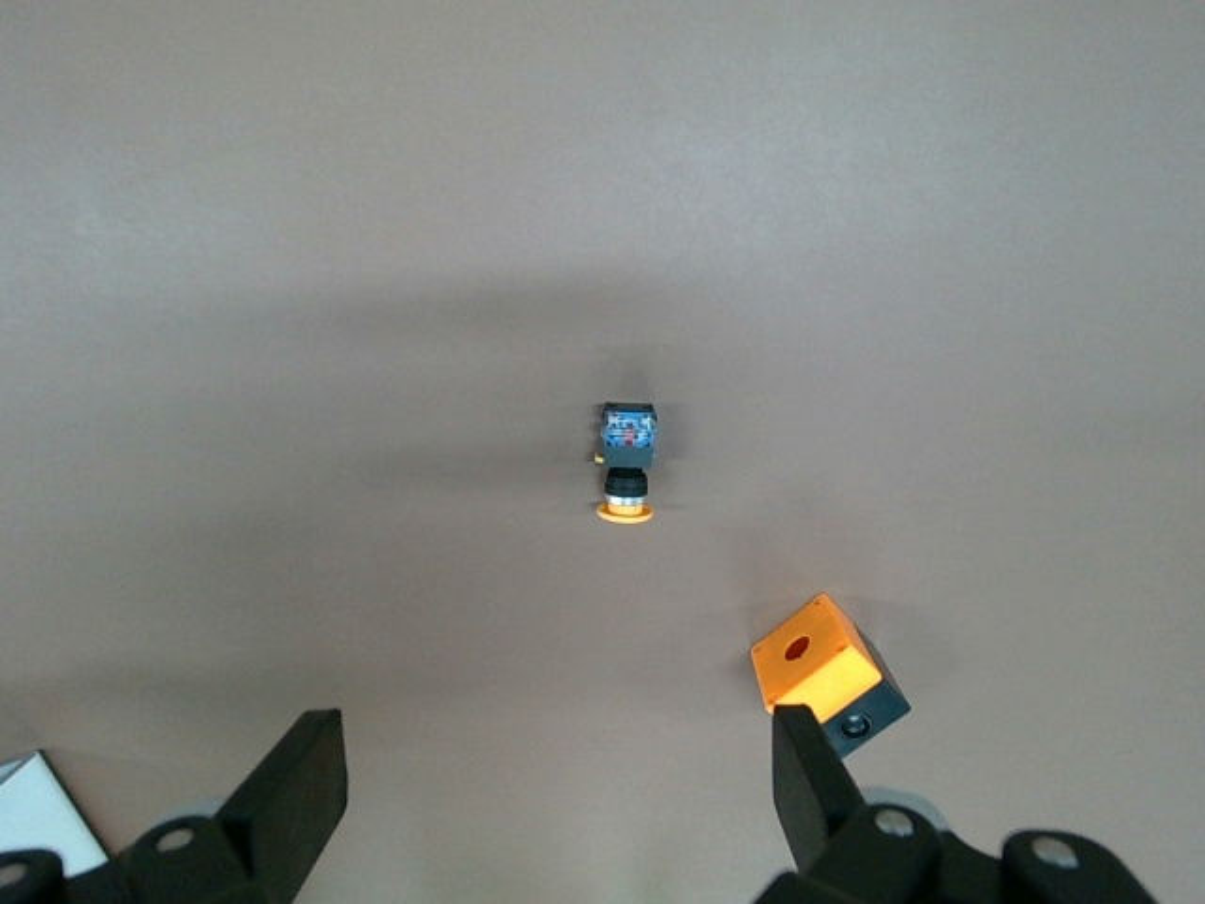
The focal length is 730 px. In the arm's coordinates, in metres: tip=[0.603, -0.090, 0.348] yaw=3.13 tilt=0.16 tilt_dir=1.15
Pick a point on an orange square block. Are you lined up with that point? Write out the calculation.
Orange square block: at (814, 660)
Spot straight below the gripper: (617, 415)
Offset right in the image ≈ 0.130 m
Offset up in the image ≈ -0.160 m
Image right, in the arm's axes = (cos(yaw), sin(yaw)) = (cos(3.13), sin(3.13)) = (-1.000, 0.012)
Image up, in the arm's axes = (-sin(yaw), cos(yaw)) = (-0.012, -1.000)
Move = offset right × image right + offset up × image up = 0.130 × (-1.000, 0.012) + (-0.160) × (-0.012, -1.000) = (-0.128, 0.162) m
New position = tip + move = (0.603, -0.090) + (-0.128, 0.162) = (0.475, 0.072) m
Length of the move = √((-0.128)² + 0.162²) = 0.206 m
Lined up (within 0.02 m)? 0.206 ≥ 0.02, so no
